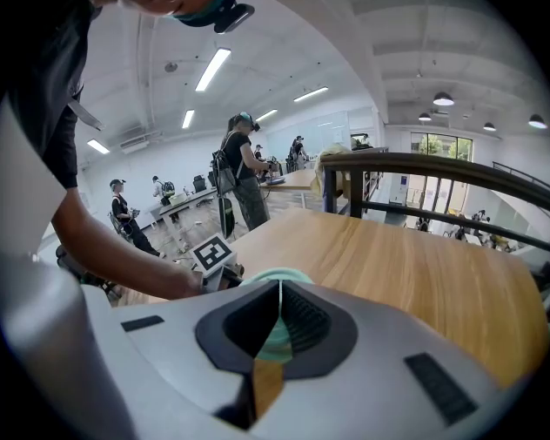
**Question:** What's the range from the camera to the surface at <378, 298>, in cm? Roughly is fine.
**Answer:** About 22 centimetres.

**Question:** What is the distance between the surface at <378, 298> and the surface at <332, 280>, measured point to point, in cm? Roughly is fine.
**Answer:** About 12 centimetres.

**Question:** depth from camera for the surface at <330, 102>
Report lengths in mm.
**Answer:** About 3410 millimetres.

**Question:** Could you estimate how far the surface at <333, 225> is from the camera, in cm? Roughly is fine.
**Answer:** About 51 centimetres.

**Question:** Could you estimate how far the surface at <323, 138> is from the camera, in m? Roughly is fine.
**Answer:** About 4.22 metres.

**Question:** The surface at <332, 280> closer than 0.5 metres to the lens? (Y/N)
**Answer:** Y.

